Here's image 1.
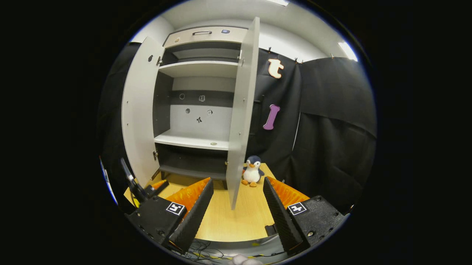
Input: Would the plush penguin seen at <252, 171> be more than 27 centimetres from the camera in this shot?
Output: yes
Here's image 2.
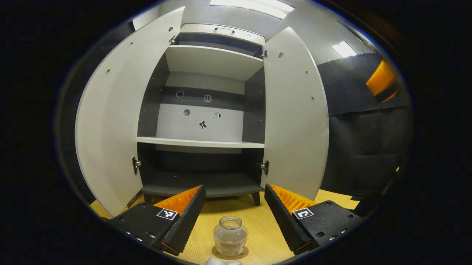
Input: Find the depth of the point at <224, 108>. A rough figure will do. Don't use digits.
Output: sixty-six centimetres
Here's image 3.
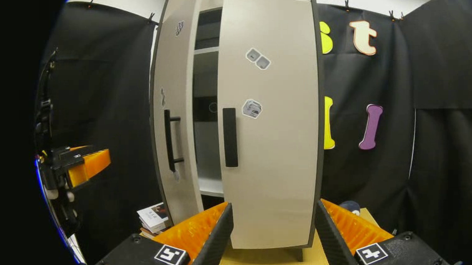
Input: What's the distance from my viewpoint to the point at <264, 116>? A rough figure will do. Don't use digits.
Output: forty-four centimetres
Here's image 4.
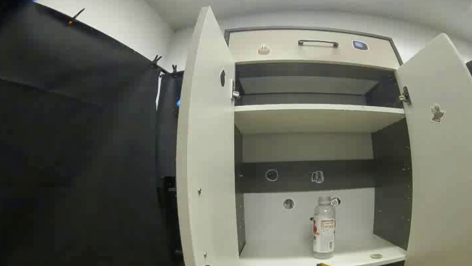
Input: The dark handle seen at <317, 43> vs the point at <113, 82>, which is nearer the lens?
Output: the dark handle seen at <317, 43>
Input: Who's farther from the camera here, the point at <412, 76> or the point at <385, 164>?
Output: the point at <385, 164>
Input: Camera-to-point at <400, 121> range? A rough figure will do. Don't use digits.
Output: forty-eight centimetres
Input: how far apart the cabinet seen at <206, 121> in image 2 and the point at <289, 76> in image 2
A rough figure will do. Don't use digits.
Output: forty-seven centimetres
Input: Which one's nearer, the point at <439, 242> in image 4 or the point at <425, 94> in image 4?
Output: the point at <439, 242> in image 4
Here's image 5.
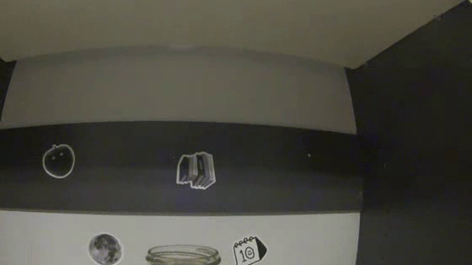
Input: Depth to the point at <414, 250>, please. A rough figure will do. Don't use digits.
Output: twenty-two centimetres
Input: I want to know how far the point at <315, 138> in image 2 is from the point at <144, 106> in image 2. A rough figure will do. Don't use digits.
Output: fifty-four centimetres
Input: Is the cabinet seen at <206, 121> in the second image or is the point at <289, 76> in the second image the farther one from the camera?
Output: the cabinet seen at <206, 121> in the second image
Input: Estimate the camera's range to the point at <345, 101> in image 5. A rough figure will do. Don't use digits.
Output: thirty-seven centimetres
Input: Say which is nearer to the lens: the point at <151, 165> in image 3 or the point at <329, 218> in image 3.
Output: the point at <329, 218> in image 3
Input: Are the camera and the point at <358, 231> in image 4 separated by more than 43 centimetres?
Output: yes
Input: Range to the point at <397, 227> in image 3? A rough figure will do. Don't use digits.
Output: seventy-six centimetres
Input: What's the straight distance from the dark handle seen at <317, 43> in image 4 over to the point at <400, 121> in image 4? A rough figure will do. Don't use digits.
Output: thirty-four centimetres
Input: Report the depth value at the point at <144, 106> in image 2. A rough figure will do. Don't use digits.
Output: thirty-one centimetres
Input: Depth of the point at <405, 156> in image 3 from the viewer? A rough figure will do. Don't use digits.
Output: seventy-eight centimetres
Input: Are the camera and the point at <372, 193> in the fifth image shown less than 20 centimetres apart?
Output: no
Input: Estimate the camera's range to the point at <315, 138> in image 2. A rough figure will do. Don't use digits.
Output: twenty-five centimetres
